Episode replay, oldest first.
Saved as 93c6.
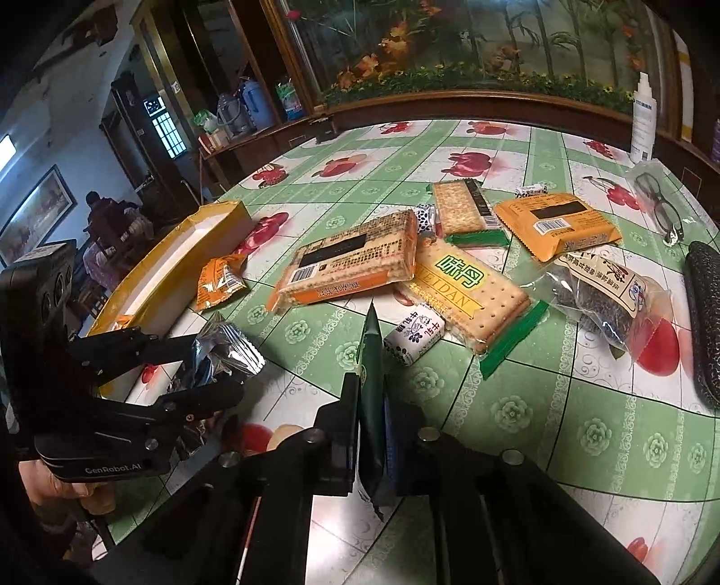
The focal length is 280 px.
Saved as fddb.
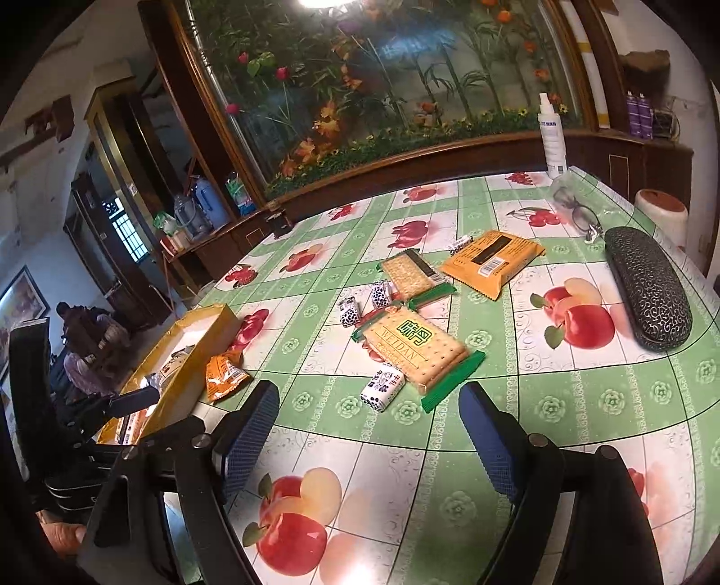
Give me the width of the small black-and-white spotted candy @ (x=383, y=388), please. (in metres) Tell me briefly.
Looks like 0.023 m.
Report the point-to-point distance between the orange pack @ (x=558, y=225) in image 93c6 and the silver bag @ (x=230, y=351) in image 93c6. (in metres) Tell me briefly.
Somewhere around 0.246 m.
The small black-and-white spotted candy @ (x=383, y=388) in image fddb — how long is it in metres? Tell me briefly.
It comes to about 0.036 m.
